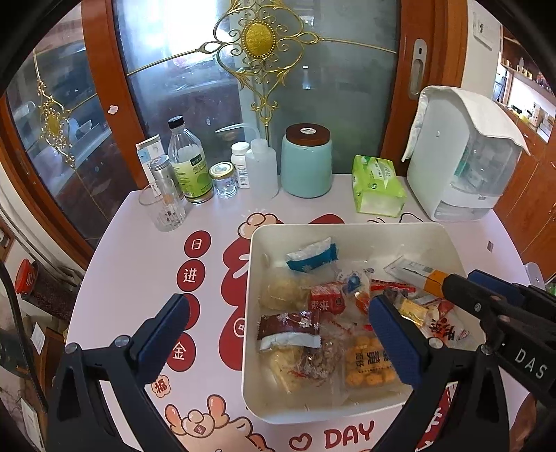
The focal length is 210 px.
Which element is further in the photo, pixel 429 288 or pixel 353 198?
pixel 353 198

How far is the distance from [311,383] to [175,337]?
193mm

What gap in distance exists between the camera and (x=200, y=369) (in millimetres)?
248

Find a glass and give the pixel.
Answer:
[163,208]

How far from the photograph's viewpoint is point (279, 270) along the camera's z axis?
332 mm

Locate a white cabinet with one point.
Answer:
[462,156]

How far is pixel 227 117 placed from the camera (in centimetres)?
41.3

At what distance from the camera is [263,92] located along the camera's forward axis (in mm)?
373

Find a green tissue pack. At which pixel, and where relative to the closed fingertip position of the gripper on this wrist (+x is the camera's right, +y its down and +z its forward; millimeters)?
(377,184), offset (194, -133, 239)

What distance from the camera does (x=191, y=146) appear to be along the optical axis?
370mm

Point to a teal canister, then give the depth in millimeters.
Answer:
(306, 160), 376 millimeters

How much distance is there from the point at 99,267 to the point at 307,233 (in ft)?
1.491

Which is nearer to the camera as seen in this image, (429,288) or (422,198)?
(429,288)

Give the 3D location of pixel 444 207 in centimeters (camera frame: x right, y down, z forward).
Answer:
(36.0, -6.1, 35.1)

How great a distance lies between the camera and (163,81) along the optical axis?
321 mm

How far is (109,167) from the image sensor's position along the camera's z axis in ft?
3.749

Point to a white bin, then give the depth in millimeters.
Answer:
[348, 227], 289 millimeters

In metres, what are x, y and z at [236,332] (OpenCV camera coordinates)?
(-0.058, 0.140, 0.284)

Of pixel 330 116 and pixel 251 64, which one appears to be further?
pixel 330 116

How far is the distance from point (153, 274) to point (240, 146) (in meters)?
0.310

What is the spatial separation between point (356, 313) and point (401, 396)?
135 mm

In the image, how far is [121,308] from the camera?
0.993 feet
